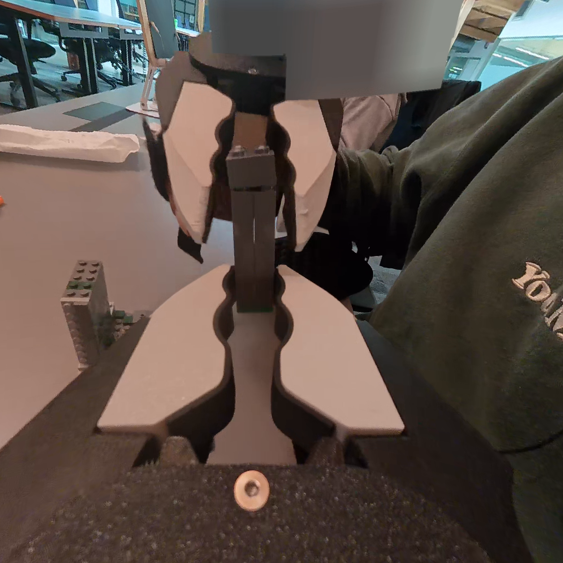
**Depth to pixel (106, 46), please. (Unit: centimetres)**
353.0 centimetres

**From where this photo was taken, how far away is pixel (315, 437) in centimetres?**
6.8 centimetres

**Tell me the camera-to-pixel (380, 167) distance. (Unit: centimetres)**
35.4 centimetres

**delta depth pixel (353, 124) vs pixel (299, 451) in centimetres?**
70.5 centimetres

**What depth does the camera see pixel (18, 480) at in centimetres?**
4.8 centimetres

